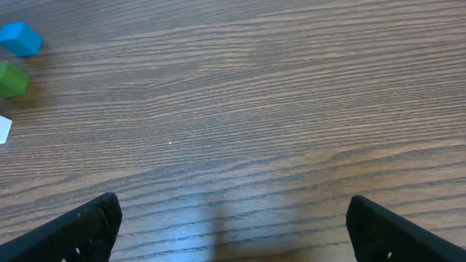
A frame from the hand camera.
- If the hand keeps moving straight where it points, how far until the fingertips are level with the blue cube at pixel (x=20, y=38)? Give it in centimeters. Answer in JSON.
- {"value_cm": 21.6}
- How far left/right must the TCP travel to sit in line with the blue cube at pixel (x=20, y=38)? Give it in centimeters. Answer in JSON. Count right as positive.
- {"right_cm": -24.8}
